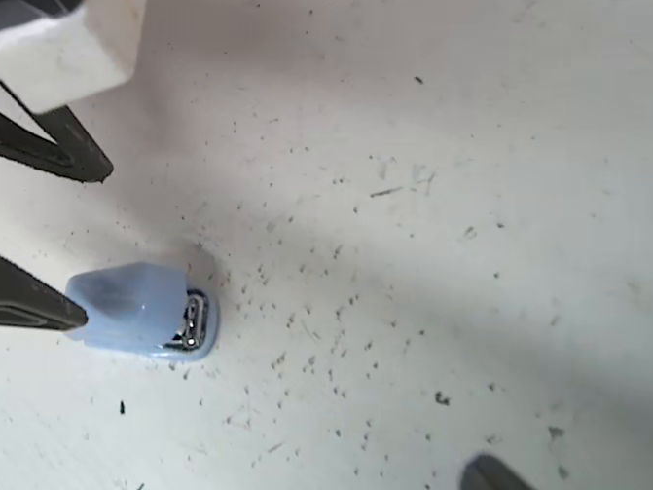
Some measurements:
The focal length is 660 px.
range to pixel (596,177):
250 mm
lens-to-pixel (588,466) distance:
226 mm
pixel (562,205) distance to camera:
250 mm
Euclidean pixel (279,69)–pixel (588,466):
170 mm
